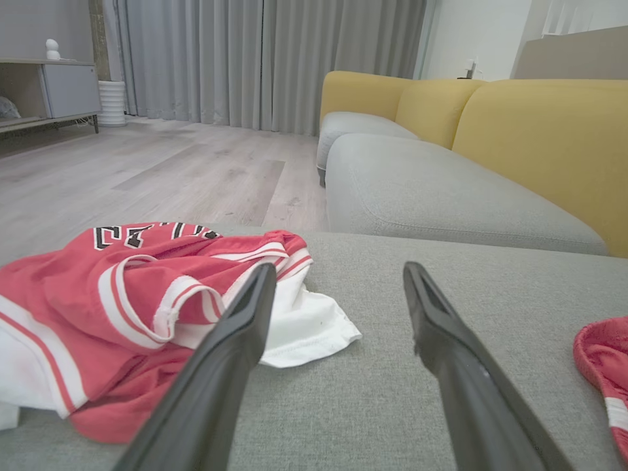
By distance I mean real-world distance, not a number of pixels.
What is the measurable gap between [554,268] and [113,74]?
389.9cm

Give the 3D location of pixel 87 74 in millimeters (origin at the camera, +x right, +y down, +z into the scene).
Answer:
(-1653, -1178, 2442)

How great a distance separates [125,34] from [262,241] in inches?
161.86

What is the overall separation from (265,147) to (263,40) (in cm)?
137.4

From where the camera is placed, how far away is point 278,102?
360.3 centimetres

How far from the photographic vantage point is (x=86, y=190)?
1.537 m

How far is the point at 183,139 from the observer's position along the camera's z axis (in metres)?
2.810

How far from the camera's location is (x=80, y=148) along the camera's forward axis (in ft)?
7.201

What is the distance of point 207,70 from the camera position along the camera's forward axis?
11.437 feet

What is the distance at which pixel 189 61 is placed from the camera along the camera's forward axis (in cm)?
345.5

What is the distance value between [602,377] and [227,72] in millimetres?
3932

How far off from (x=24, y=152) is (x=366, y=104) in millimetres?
2430

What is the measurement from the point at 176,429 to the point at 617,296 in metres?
0.448

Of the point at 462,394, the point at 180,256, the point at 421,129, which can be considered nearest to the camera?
the point at 462,394

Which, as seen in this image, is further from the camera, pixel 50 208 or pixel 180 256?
pixel 50 208

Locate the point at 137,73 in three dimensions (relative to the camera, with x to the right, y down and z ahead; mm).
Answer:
(-1845, -1702, 3498)

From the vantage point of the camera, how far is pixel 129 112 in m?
3.650

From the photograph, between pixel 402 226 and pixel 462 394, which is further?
pixel 402 226

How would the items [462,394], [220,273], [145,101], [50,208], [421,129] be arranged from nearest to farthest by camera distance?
1. [462,394]
2. [220,273]
3. [50,208]
4. [421,129]
5. [145,101]

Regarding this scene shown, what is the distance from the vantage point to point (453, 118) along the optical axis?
1.612 meters

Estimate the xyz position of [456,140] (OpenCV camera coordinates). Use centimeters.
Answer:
(71.0, -47.4, 154.5)

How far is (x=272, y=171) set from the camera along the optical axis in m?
2.121

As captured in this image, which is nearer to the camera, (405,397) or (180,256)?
(405,397)
